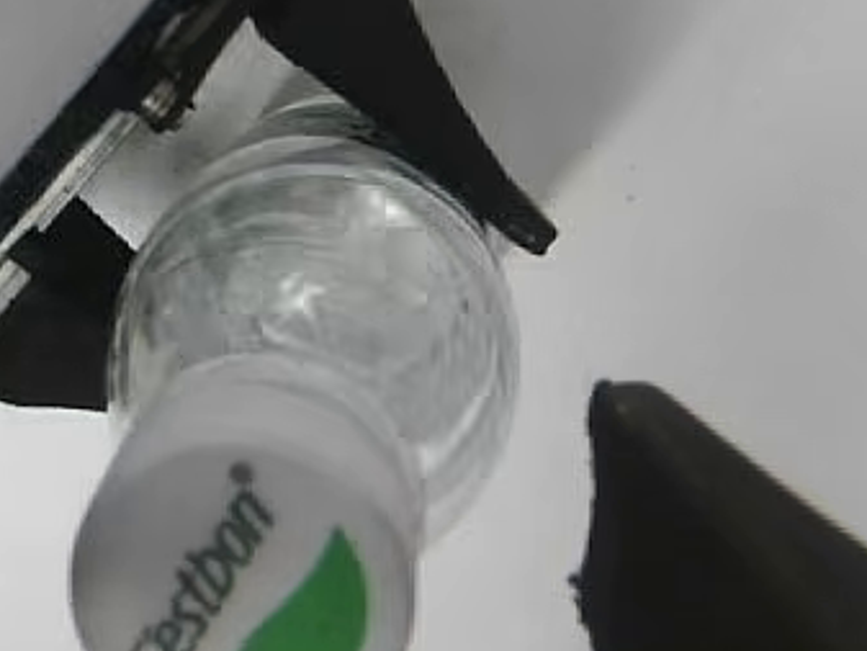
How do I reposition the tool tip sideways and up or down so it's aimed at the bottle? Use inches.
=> The sideways and vertical offset from the gripper's axis to the bottle is 0.3 inches right and 0.3 inches up.
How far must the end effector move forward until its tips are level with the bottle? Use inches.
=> In the pointing direction, the distance still to close between the jaws and the bottle is 0.3 inches.
